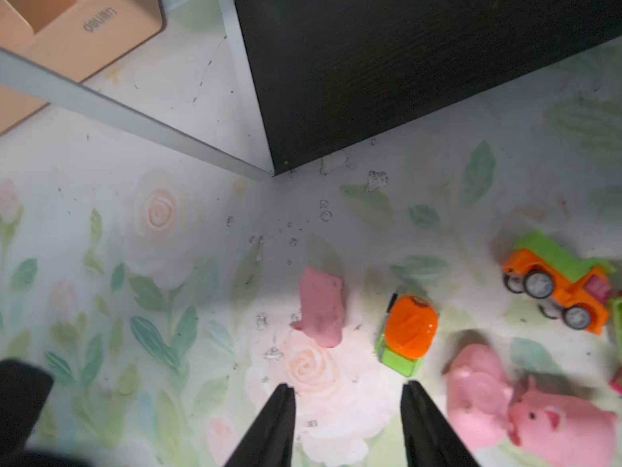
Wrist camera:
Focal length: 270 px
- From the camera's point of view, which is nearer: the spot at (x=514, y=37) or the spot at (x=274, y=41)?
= spot at (x=514, y=37)
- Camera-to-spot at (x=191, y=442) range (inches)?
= 9.3
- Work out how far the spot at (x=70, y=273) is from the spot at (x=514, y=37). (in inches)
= 16.1
